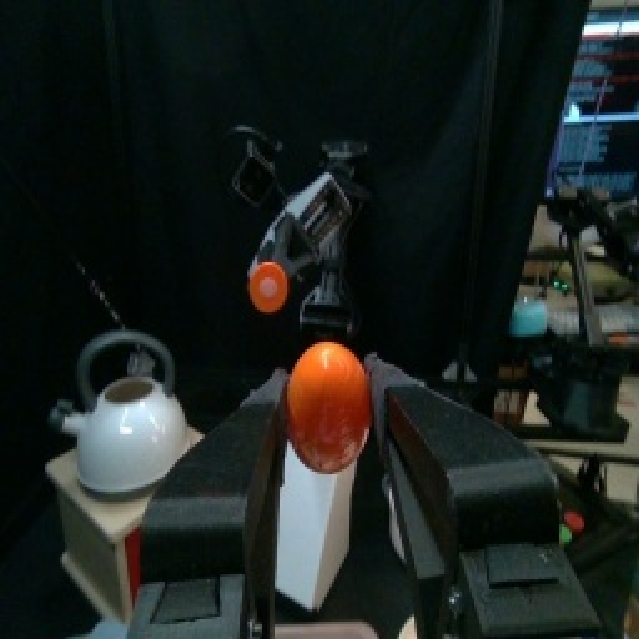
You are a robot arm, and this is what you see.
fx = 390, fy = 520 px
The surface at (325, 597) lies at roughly 49.3 cm from the camera.
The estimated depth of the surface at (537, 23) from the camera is 74.3 cm.
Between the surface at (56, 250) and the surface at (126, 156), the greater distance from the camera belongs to the surface at (126, 156).
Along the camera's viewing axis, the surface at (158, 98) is 75.2 cm out.
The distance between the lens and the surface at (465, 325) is 87.0 cm.
